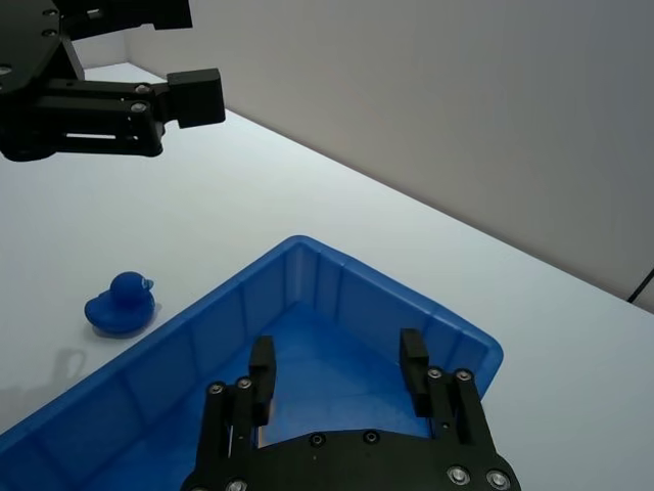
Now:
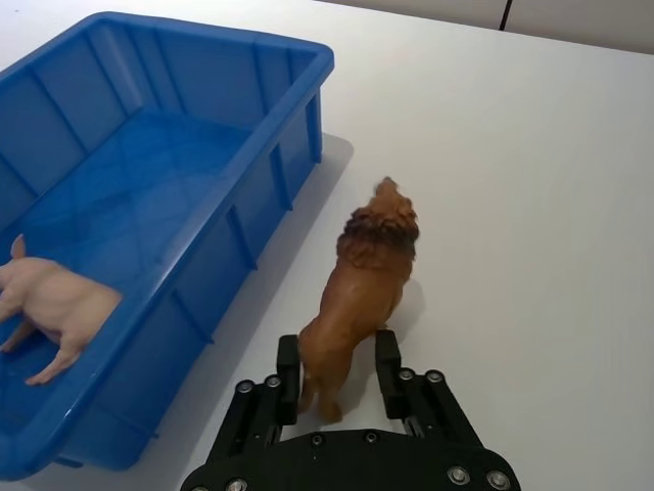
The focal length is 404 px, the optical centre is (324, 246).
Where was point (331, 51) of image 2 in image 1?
[501, 350]
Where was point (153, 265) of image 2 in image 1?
out of view
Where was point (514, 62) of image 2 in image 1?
[647, 349]
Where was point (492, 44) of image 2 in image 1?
[623, 318]
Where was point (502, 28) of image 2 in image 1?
[630, 300]
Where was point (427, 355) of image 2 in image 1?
out of view
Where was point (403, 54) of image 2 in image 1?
[535, 305]
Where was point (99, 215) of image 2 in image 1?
hidden
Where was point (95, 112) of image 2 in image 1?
[266, 309]
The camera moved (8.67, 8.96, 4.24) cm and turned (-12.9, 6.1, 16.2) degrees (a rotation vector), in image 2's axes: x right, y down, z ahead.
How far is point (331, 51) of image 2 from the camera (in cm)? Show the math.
Same point in image 1: (501, 350)
Lens distortion: small
With the camera's turn undone = (501, 350) rotated by (12.9, -6.1, -16.2) degrees = (458, 212)
Disparity in y = 212 - 51 = 161 px
Pixels from centre = 212 - 246 = -34 px
Depth = (focal length × move down - pixels from centre × move ahead) / disparity = (404 × 8.96 - (-34) × 4.24) / 161 = (3619.84 - (-144.16)) / 161 = 3764 / 161 = 23.4 cm
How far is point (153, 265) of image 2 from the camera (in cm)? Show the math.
Same point in image 1: out of view, so can't triangulate
Depth by eye ≈ 14.7 cm
